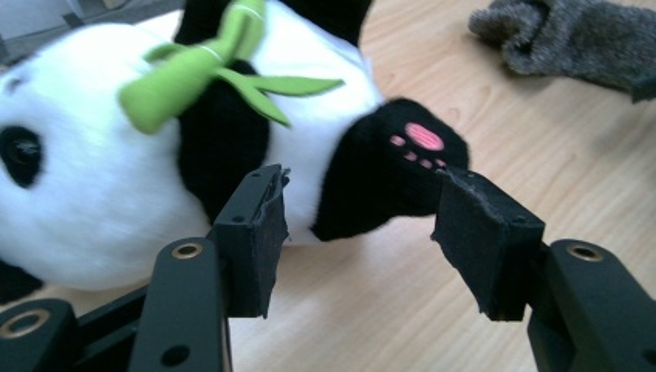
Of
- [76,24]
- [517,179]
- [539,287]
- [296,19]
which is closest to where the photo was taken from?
[539,287]

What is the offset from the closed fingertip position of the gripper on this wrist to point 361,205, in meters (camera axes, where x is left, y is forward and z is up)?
(-0.005, 0.034, -0.001)

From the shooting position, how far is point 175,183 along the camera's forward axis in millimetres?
146

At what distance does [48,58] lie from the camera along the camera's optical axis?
13.6cm

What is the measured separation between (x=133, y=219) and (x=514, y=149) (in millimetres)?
279

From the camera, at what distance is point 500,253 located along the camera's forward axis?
0.072 meters

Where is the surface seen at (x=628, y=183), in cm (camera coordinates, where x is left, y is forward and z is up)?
(-24.7, 27.4, 0.2)

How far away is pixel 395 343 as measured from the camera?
7.71 inches

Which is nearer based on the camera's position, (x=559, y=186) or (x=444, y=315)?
(x=444, y=315)

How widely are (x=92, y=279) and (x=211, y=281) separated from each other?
0.413 feet

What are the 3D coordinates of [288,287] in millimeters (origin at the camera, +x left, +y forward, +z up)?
(24, 206, -62)

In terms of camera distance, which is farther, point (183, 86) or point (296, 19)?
point (296, 19)

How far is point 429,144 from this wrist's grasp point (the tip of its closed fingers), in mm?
37

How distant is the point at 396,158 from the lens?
4.78 inches

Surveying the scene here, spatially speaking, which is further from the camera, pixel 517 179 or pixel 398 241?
pixel 517 179

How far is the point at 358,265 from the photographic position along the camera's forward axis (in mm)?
217

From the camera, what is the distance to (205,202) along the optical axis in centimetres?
15.4

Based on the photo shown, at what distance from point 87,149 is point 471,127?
270mm

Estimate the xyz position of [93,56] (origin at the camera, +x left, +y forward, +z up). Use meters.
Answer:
(0.097, 0.138, 0.054)

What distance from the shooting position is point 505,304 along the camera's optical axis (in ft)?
0.251

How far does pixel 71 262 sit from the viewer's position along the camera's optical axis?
145 millimetres

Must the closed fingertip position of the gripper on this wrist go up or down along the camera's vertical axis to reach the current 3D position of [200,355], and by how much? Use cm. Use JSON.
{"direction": "down", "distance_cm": 1.7}

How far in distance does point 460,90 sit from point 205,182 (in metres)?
0.255

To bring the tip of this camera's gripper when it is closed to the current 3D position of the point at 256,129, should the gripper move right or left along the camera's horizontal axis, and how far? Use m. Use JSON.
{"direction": "left", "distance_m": 0.040}

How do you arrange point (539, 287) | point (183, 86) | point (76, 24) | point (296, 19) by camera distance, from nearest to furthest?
point (539, 287)
point (183, 86)
point (296, 19)
point (76, 24)

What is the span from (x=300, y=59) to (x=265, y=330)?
0.149 meters
